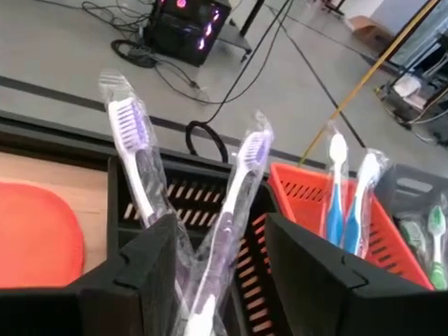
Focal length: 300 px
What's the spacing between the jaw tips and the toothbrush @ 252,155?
98 mm
